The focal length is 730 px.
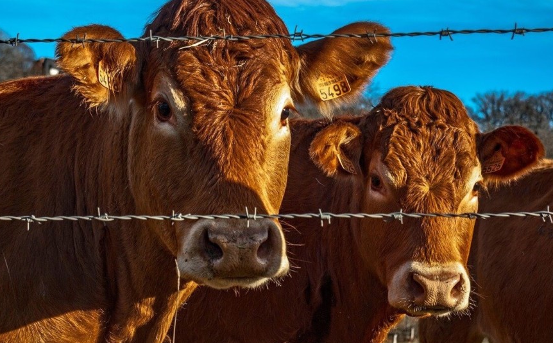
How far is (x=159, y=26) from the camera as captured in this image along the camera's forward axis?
4.35 metres

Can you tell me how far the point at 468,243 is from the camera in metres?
5.23

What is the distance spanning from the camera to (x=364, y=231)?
5.50 m

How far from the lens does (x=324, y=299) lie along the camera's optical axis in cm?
578

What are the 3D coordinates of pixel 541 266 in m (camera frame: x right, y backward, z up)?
(2.57, -7.09, -0.92)

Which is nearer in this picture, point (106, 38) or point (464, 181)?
point (106, 38)

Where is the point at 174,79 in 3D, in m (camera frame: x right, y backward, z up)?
(-0.56, -3.98, 0.50)

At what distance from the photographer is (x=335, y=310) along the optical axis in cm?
576

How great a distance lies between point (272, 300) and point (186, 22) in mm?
2353

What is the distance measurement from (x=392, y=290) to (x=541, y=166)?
3983 mm

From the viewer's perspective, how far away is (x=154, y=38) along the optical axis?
3838 millimetres

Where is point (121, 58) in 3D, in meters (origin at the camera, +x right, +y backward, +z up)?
(-0.89, -4.18, 0.65)

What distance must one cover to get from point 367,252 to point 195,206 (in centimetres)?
211

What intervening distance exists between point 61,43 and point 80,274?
133 centimetres

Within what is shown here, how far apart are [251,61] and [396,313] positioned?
98.0 inches

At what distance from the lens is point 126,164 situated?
4.42 m

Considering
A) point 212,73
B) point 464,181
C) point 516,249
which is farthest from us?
point 516,249

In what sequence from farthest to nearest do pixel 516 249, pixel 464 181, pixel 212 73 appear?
1. pixel 516 249
2. pixel 464 181
3. pixel 212 73

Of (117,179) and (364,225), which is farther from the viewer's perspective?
(364,225)

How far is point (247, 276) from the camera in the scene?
351 centimetres

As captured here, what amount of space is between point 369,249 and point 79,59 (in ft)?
8.44

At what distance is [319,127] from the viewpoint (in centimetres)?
644

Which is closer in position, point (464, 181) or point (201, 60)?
point (201, 60)
